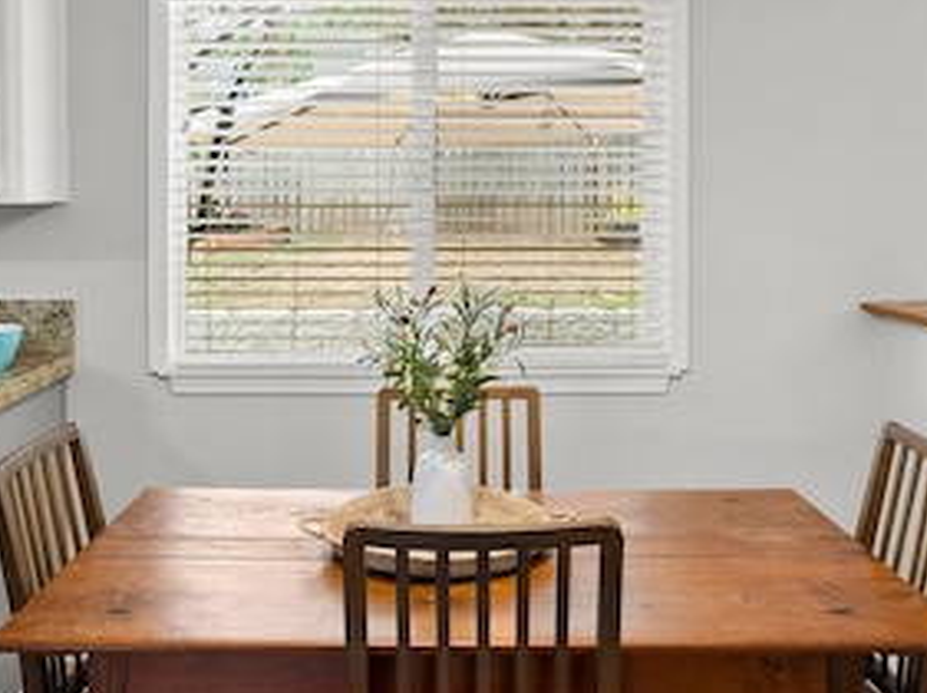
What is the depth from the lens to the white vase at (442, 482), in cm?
212.7
